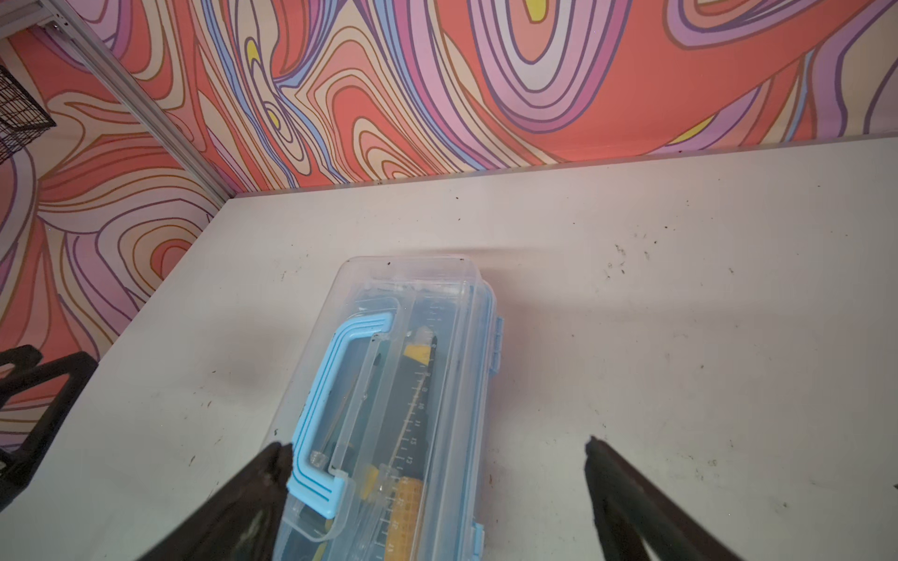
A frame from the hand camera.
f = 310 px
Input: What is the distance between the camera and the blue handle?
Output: roughly 8.1 inches
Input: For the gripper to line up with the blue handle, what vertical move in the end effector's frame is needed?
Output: down by 4.7 inches
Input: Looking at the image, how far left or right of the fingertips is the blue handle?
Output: left by 3.0 inches
